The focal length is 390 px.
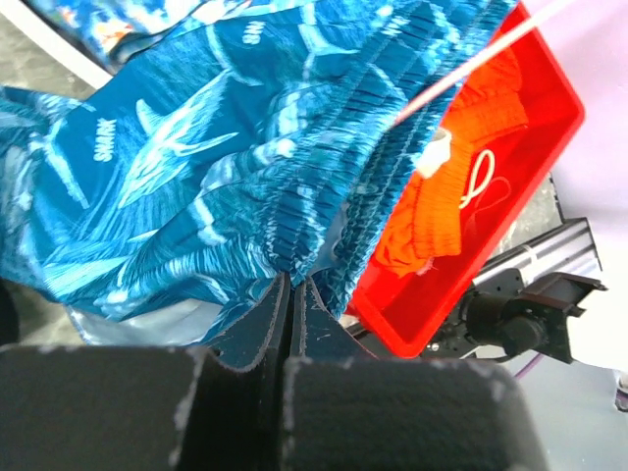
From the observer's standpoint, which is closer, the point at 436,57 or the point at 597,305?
the point at 436,57

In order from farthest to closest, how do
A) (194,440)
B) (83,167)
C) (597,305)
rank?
1. (597,305)
2. (83,167)
3. (194,440)

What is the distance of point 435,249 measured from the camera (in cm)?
42.3

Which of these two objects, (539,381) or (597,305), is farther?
(539,381)

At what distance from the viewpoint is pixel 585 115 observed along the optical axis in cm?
51.3

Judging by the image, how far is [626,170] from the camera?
1.797ft

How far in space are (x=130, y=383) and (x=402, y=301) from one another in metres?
0.42

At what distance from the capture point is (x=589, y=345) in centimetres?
34.7

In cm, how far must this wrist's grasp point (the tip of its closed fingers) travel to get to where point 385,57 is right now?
9.9

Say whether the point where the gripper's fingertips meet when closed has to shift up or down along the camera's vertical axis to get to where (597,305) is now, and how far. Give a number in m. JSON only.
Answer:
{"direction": "down", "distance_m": 0.045}

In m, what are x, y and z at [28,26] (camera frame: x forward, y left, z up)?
(0.251, 0.187, 0.139)

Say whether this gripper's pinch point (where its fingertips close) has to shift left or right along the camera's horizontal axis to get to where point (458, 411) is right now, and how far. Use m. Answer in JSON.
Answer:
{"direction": "right", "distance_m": 0.018}

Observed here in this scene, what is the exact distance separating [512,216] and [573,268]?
0.826 ft

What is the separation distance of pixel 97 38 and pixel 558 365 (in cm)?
69.1

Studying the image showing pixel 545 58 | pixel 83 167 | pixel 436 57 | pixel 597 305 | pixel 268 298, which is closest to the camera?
pixel 268 298

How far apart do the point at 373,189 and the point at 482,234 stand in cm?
33.3

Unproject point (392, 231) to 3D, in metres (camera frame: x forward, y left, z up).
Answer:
(0.430, -0.090, 0.008)

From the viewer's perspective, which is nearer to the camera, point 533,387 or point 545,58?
point 545,58

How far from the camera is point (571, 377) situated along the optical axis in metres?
0.58

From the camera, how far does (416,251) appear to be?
434 millimetres

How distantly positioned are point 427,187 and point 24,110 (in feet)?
1.21

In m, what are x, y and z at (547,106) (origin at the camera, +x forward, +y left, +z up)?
(0.532, -0.328, 0.184)

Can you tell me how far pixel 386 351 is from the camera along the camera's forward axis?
44.4 centimetres

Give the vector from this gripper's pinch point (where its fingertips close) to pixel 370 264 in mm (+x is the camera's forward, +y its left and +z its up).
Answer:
(295, -73, -13)

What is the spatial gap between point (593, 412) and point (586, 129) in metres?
0.44

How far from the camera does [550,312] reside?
14.52 inches

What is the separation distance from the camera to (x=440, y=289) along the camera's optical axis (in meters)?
0.41
